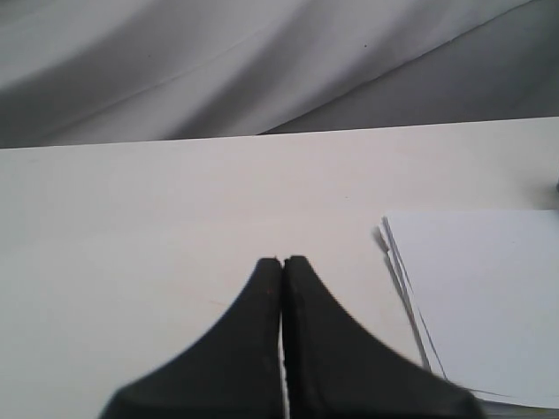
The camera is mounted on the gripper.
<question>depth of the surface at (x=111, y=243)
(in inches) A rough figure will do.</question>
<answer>I'd say 19 in.</answer>
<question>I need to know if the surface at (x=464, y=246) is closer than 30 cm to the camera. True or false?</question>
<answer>False</answer>
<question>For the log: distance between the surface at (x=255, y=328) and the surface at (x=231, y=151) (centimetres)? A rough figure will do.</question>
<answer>Around 60 cm.</answer>
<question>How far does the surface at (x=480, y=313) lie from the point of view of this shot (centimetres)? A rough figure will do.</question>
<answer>Roughly 36 cm.</answer>
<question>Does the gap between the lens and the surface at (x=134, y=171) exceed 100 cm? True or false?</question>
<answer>False</answer>
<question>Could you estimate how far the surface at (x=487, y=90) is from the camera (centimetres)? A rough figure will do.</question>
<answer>Estimated at 99 cm.</answer>
